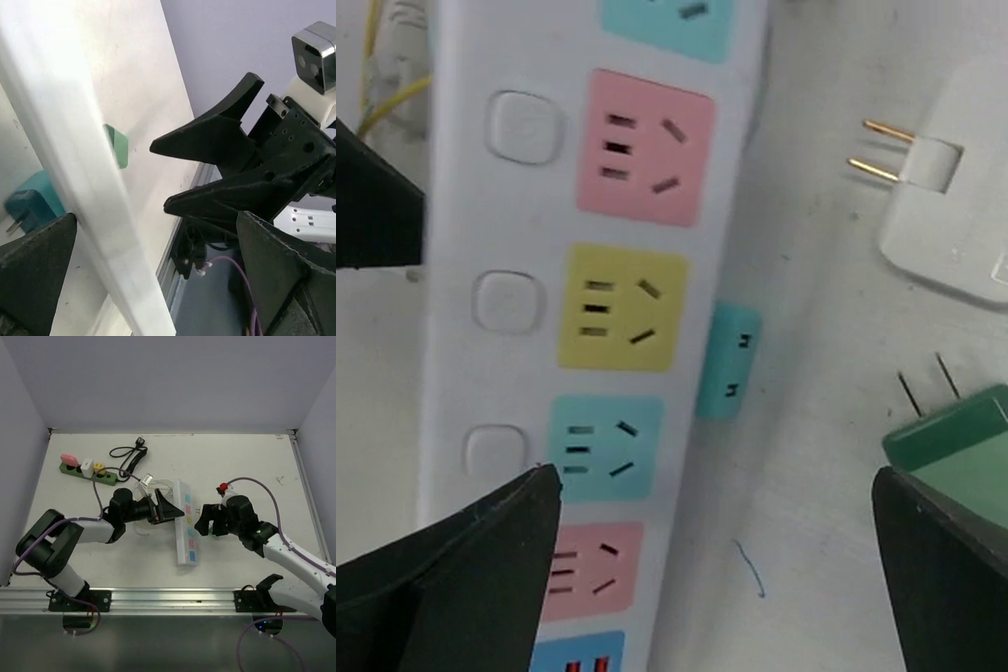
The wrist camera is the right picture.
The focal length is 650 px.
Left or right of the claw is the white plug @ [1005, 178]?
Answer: right
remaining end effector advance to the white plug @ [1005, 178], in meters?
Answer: 0.089 m
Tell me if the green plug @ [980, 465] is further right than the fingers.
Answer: yep
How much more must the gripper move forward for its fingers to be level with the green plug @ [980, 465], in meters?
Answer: 0.024 m
